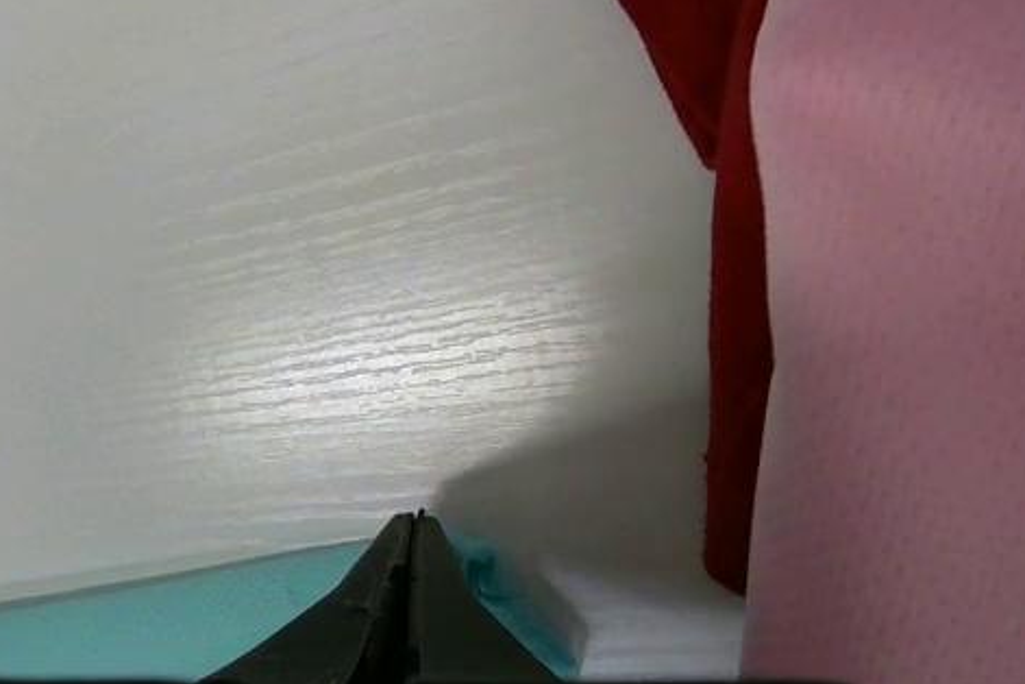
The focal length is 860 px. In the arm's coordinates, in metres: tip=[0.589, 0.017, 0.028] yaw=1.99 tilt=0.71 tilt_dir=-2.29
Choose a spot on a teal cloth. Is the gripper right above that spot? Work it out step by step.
Teal cloth: pixel (59, 628)
Spot straight below the gripper: (429, 521)
Gap right in the picture ≈ -0.092 m
Gap up in the picture ≈ -0.037 m
Picture right, in the arm's axes = (cos(yaw), sin(yaw)) = (cos(1.99), sin(1.99)) = (-0.407, 0.913)
Picture up, in the arm's axes = (-sin(yaw), cos(yaw)) = (-0.913, -0.407)
Move = gap right · picture right + gap up · picture up = -0.092 · (-0.407, 0.913) + (-0.037) · (-0.913, -0.407) = (0.071, -0.069) m
Goal = tip + move = (0.589, 0.017) + (0.071, -0.069) = (0.660, -0.052) m
Distance to move = √(0.071² + (-0.069)²) = 0.099 m
Lined up (within 0.02 m)? 0.099 ≥ 0.02, so no
